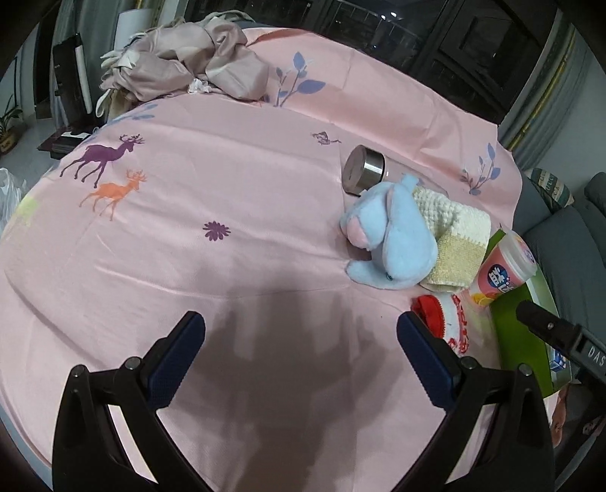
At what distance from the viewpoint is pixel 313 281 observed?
192 millimetres

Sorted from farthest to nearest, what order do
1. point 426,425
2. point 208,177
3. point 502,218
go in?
point 502,218, point 208,177, point 426,425

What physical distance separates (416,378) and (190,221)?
240 mm

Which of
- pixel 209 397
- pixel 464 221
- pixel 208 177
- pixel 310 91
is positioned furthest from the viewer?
pixel 310 91

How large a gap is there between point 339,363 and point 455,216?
6.74 inches

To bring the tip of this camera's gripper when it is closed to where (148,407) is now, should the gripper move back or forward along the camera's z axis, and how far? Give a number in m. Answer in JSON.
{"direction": "back", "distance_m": 0.087}

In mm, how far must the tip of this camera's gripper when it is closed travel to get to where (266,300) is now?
47

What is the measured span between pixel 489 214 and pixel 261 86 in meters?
0.699

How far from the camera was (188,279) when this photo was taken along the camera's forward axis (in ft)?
0.509

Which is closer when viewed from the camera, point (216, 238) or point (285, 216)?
point (216, 238)

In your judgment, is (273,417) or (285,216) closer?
(273,417)

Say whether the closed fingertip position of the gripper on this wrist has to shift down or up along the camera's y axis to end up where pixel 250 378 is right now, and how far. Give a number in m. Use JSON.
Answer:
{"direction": "down", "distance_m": 0.048}

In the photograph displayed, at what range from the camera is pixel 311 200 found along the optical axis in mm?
258

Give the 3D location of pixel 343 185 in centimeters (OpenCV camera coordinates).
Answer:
(5.2, -8.3, 29.9)

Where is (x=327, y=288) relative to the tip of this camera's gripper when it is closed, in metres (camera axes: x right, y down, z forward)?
(0.020, 0.000, 0.061)

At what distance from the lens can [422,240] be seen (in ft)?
0.538

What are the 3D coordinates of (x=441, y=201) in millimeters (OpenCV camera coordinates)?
(141, -48, 207)

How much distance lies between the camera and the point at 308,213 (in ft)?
0.800

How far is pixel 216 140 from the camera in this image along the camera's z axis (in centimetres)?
26.8

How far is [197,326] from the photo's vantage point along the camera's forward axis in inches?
3.88

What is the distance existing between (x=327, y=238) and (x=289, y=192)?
70 millimetres

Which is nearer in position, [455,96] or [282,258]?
[282,258]

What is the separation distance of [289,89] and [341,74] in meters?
0.126

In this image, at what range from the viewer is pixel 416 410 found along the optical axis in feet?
0.457

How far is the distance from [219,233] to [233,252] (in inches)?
0.89

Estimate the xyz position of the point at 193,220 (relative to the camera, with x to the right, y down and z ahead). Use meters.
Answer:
(-0.097, -0.024, 0.188)

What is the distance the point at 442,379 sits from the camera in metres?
0.062
